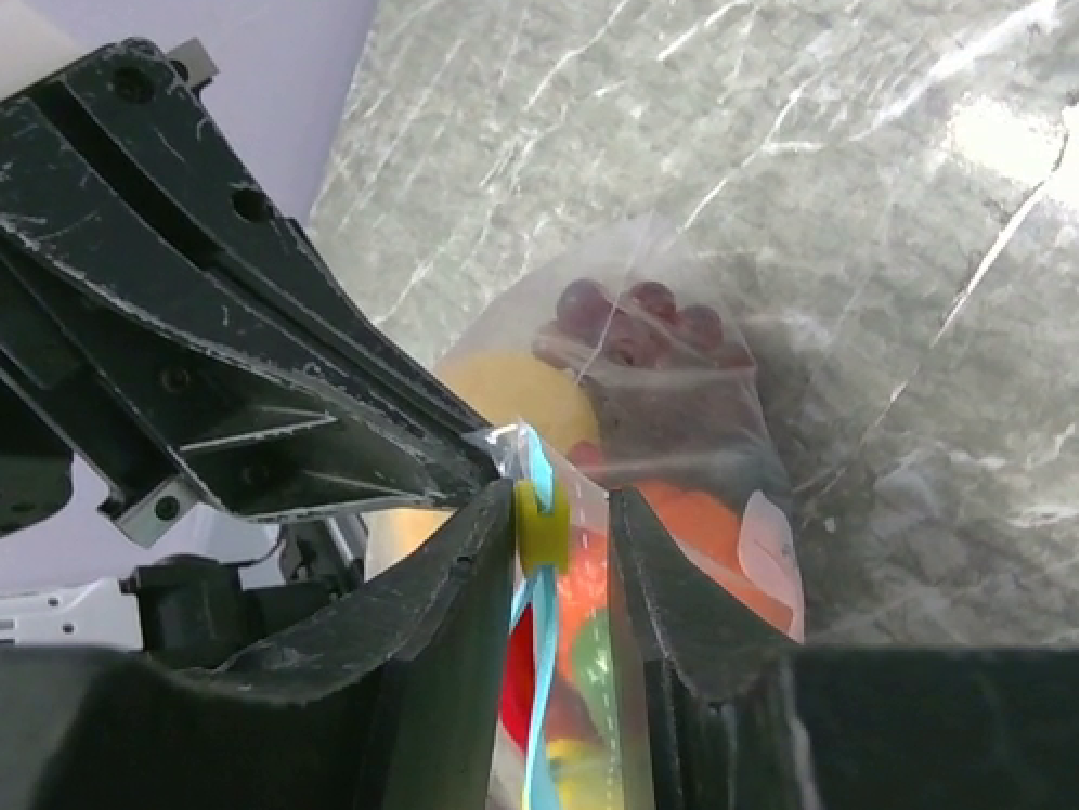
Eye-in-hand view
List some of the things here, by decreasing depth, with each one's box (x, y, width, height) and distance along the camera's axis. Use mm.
- red fruit: [713, 342, 43, 28], 335 mm
- yellow zipper slider: [514, 481, 58, 95], 160 mm

